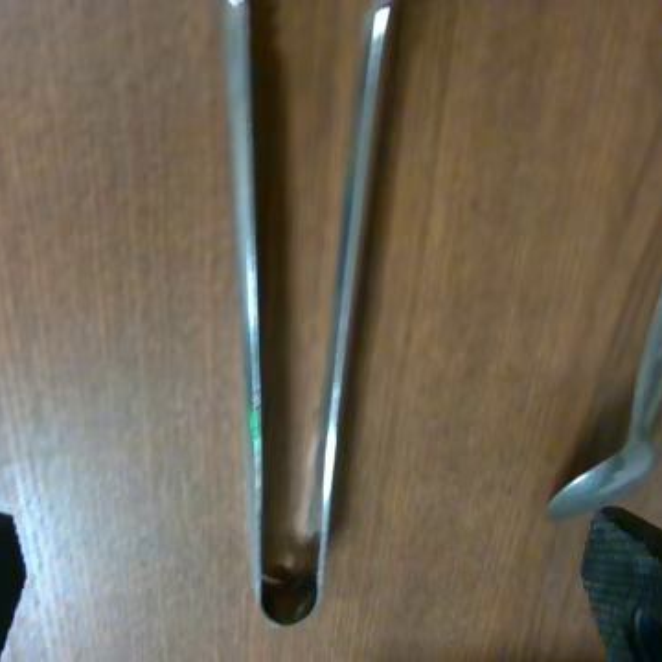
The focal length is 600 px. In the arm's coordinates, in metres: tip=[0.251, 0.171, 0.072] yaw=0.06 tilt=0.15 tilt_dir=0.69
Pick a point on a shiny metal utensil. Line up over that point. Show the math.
Shiny metal utensil: pixel (618, 475)
Going straight down, the gripper lands at: (268, 343)
Gap right in the picture ≈ 0.111 m
Gap up in the picture ≈ -0.045 m
Picture right, in the arm's axes = (cos(yaw), sin(yaw)) = (cos(0.06), sin(0.06)) = (0.998, 0.060)
Picture up, in the arm's axes = (-sin(yaw), cos(yaw)) = (-0.060, 0.998)
Move = gap right * picture right + gap up * picture up = 0.111 * (0.998, 0.060) + (-0.045) * (-0.060, 0.998) = (0.113, -0.038) m
New position = tip + move = (0.251, 0.171) + (0.113, -0.038) = (0.364, 0.133) m
Length of the move = sqrt(0.113^2 + (-0.038)^2) = 0.119 m
Already lined up (within 0.02 m)? 0.119 >= 0.02, so no
